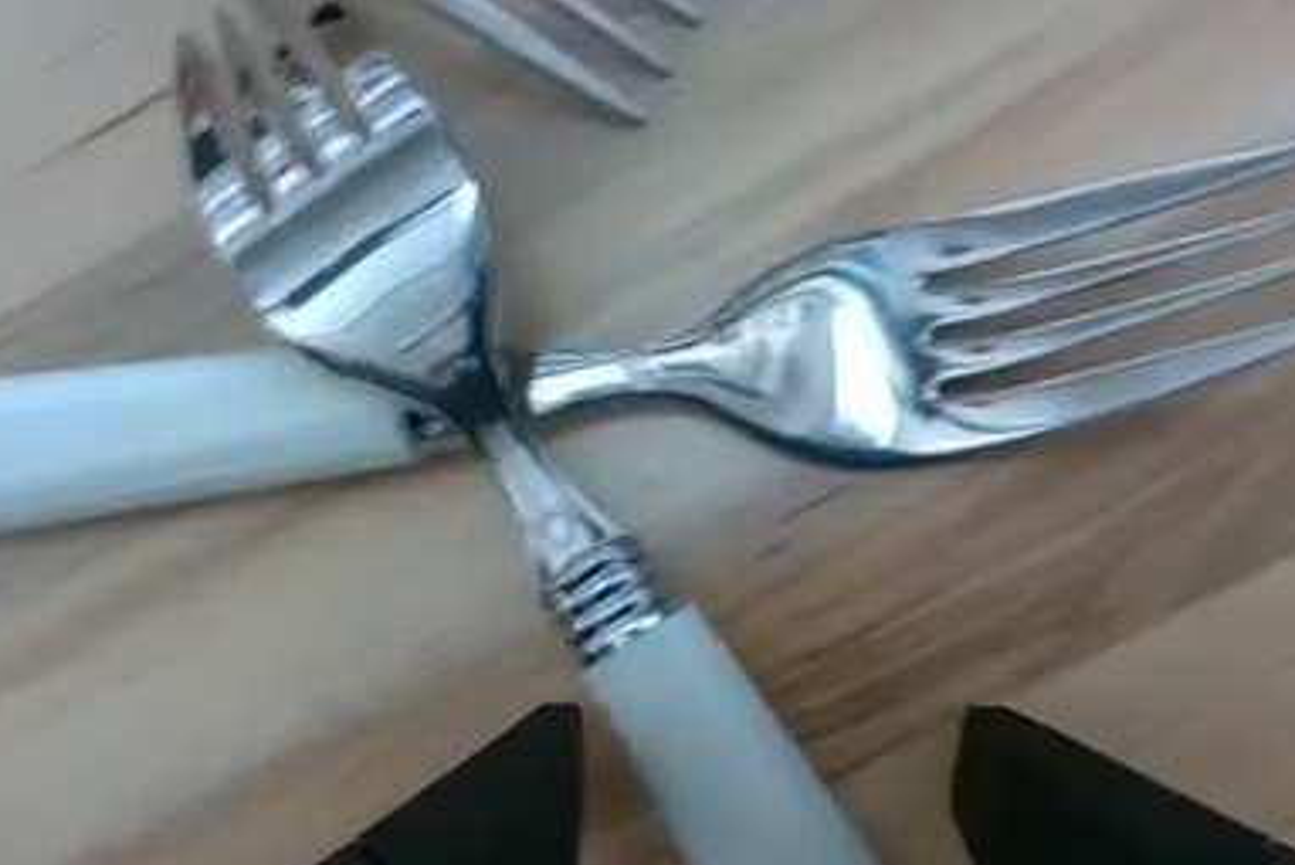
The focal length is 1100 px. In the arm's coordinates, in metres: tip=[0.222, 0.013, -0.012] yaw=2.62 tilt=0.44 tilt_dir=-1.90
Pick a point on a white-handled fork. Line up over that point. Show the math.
White-handled fork: at (700, 741)
Going straight down, the gripper lands at: (777, 755)
Offset right in the image ≈ -0.007 m
Offset up in the image ≈ 0.002 m
Image right, in the arm's axes = (cos(yaw), sin(yaw)) = (cos(2.62), sin(2.62)) = (-0.867, 0.498)
Image up, in the arm's axes = (-sin(yaw), cos(yaw)) = (-0.498, -0.867)
Move = offset right * image right + offset up * image up = -0.007 * (-0.867, 0.498) + 0.002 * (-0.498, -0.867) = (0.005, -0.005) m
New position = tip + move = (0.222, 0.013) + (0.005, -0.005) = (0.227, 0.008) m
Length of the move = sqrt(0.005^2 + (-0.005)^2) = 0.007 m
Lined up before the move (within 0.02 m)? 0.007 < 0.02, so yes
